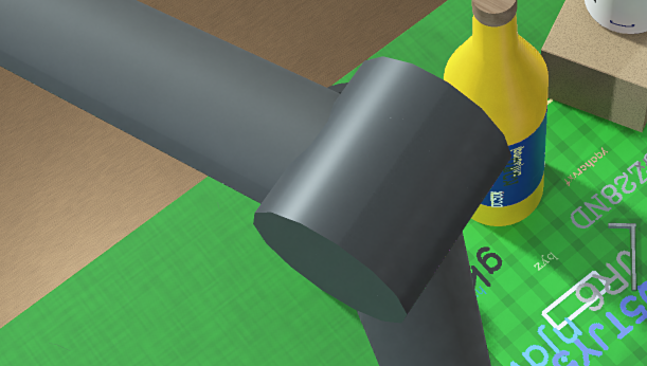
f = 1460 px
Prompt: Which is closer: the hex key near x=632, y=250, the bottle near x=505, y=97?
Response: bottle

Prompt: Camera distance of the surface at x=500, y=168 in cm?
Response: 54.8

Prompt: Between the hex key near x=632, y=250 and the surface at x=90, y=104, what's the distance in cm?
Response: 68.1

